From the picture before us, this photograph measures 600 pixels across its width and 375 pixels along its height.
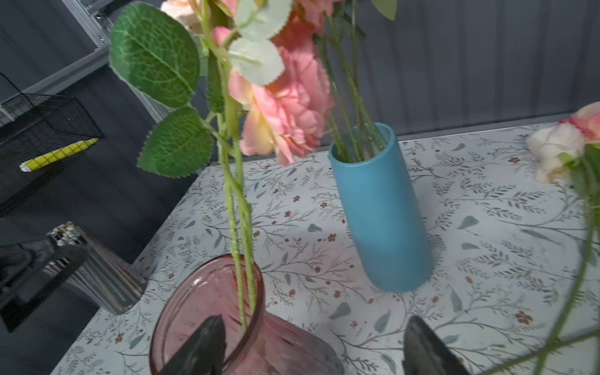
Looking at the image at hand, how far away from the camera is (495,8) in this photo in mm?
406

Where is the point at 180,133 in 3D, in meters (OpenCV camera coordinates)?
(-0.055, -0.024, 0.133)

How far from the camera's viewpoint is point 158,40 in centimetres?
12.5

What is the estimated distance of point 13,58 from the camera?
58.9cm

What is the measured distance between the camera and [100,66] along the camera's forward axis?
0.698 meters

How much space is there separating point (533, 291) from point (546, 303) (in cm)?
1.6

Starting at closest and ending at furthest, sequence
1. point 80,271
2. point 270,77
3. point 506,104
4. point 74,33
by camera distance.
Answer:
point 270,77 < point 506,104 < point 80,271 < point 74,33

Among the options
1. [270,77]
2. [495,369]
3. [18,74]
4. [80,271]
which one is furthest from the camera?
[18,74]

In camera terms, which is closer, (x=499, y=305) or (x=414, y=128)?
(x=499, y=305)

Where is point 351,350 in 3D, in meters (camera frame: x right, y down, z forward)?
(0.068, 0.196, 0.367)

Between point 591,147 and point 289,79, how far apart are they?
473 mm

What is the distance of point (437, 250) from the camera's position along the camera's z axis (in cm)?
40.5

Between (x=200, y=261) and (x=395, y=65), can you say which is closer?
(x=395, y=65)

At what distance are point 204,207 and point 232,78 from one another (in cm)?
67.6

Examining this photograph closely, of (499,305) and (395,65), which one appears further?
(395,65)

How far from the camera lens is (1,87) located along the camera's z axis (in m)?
0.571

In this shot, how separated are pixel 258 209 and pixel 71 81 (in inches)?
19.60

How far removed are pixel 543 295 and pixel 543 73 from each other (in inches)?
13.63

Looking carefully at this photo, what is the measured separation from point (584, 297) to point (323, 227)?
0.359 m

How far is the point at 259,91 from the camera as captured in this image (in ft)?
0.399

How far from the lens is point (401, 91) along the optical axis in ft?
1.808

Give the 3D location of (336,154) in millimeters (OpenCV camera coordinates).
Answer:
(40, -34, 303)

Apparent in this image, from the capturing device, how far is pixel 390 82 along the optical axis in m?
0.547
